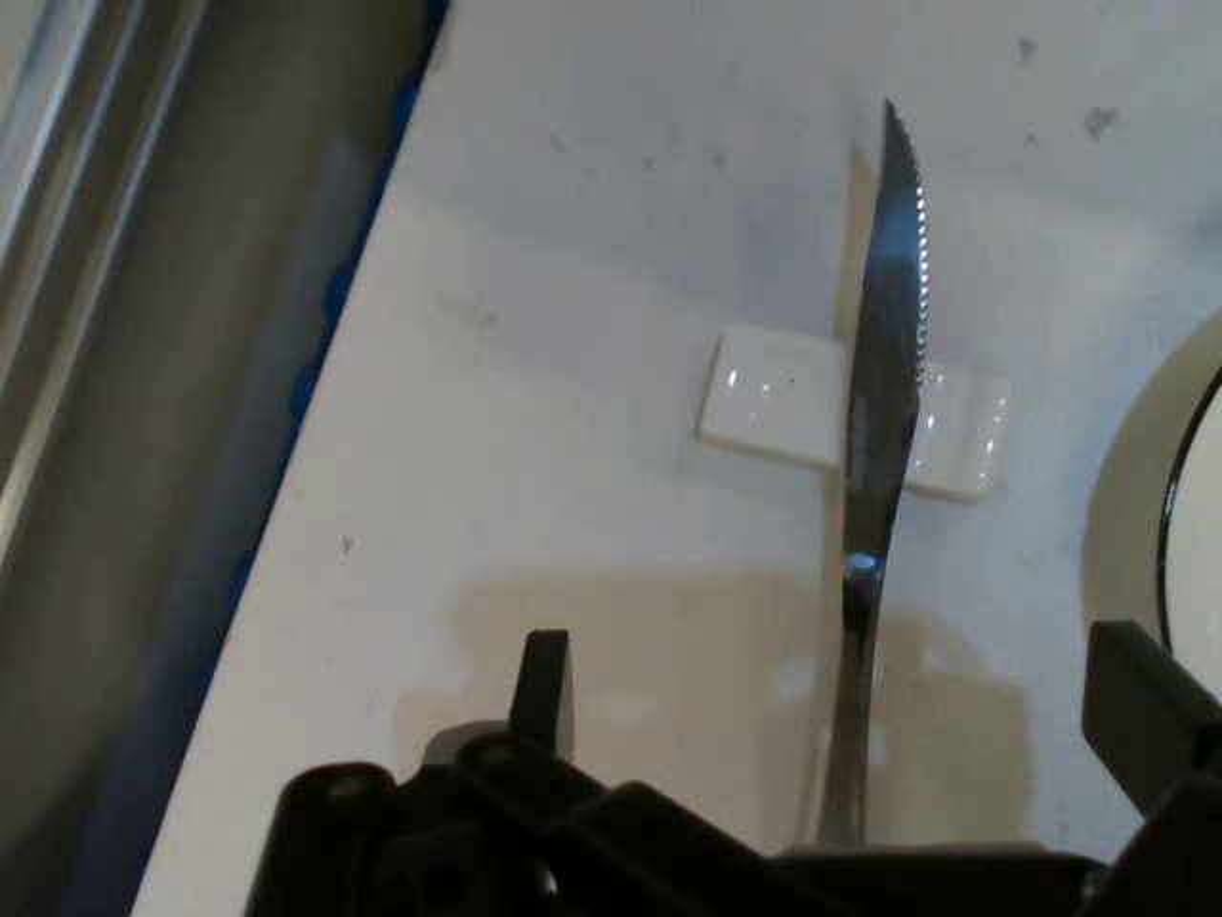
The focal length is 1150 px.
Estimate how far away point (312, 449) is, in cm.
34.3
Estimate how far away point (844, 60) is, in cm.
31.4
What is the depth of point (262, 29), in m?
0.473
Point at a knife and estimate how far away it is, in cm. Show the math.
Pixel: (881, 442)
Opposite edges: (845, 472), (904, 478)
Size in pixels = √((904 − 845)² + (478 − 472)²) = 59 px
Real size ≈ 1.4 cm
Distance = focal length × real size / size in pixels = 1150 × 1.4 / 59 = 27.3 cm
